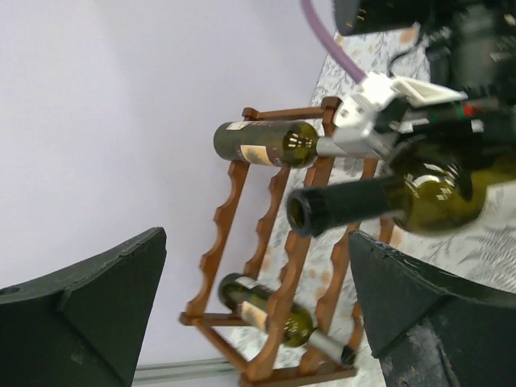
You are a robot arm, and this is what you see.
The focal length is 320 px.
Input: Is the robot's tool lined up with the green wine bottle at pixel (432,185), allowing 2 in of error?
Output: No
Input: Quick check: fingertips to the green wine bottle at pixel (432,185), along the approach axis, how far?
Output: Approximately 49 mm
